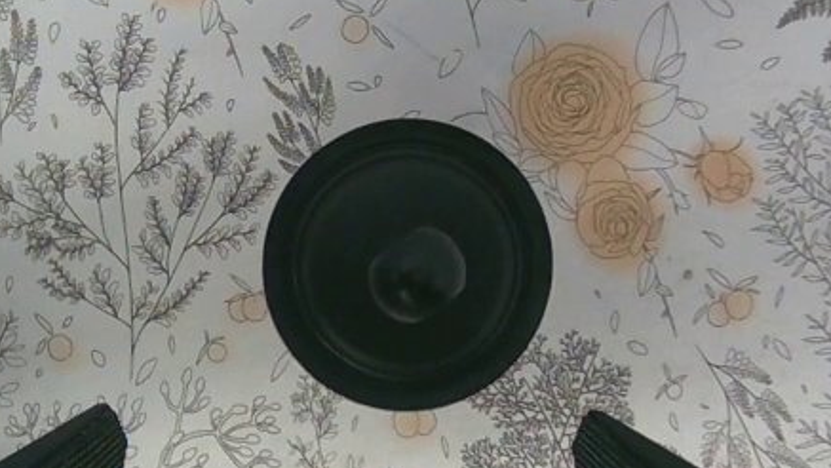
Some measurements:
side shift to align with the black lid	right 1.0 cm
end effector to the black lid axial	2.4 cm
